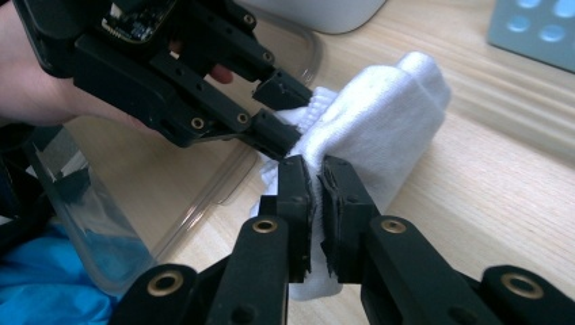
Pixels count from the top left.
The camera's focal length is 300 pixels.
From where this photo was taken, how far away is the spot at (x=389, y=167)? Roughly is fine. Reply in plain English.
The distance between the lens and the spot at (x=389, y=167) is 11 cm.
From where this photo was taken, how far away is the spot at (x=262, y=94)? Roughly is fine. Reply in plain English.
The distance between the lens and the spot at (x=262, y=94) is 16 cm.
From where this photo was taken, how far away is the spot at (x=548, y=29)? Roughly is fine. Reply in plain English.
The distance between the lens and the spot at (x=548, y=29) is 14 cm.
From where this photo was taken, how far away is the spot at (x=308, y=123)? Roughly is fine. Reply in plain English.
The distance between the lens and the spot at (x=308, y=123) is 15 cm.
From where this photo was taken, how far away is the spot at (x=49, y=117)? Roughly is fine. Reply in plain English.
The distance between the lens and the spot at (x=49, y=117) is 15 cm.
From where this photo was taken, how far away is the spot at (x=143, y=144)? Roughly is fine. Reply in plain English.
The distance between the lens and the spot at (x=143, y=144) is 24 cm.
